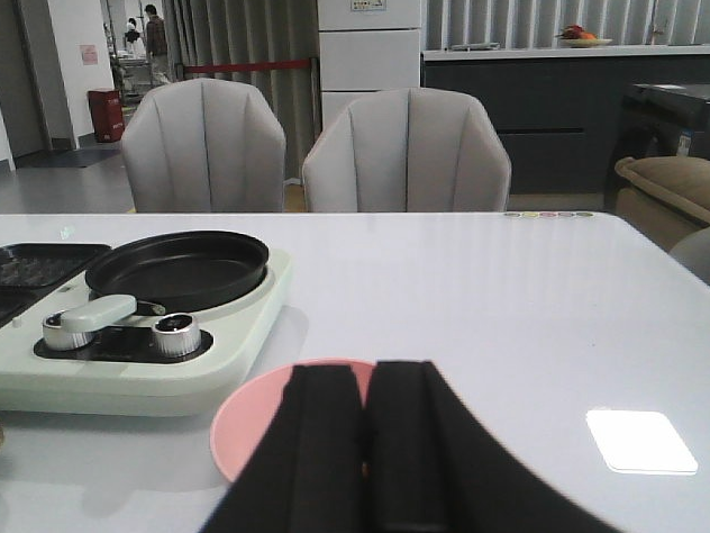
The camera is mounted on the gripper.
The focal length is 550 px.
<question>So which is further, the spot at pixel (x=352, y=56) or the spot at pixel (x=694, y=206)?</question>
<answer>spot at pixel (x=352, y=56)</answer>
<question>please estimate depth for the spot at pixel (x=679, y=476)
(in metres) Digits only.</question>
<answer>0.36</answer>
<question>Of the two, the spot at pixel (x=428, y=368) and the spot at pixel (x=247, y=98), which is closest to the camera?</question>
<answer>spot at pixel (x=428, y=368)</answer>
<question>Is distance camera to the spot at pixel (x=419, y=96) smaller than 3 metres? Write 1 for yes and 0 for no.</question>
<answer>1</answer>
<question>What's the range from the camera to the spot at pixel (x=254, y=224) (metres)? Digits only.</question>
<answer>0.87</answer>
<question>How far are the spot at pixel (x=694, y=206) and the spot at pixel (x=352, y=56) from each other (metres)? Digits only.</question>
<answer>2.27</answer>
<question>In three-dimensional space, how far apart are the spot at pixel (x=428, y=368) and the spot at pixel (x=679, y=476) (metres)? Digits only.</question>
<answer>0.34</answer>
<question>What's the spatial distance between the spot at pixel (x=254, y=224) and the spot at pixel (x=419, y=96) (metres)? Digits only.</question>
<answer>0.67</answer>
